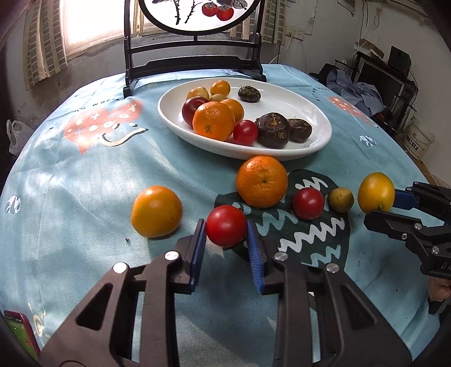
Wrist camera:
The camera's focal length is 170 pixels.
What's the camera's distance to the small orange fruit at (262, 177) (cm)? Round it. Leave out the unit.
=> 13
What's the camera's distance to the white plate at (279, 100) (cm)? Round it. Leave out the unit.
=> 31
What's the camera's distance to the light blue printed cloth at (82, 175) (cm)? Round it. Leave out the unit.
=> 15
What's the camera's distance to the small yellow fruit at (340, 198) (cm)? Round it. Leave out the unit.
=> 15
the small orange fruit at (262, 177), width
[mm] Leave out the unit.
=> 43
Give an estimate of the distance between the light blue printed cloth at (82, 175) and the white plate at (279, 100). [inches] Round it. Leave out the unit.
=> 14
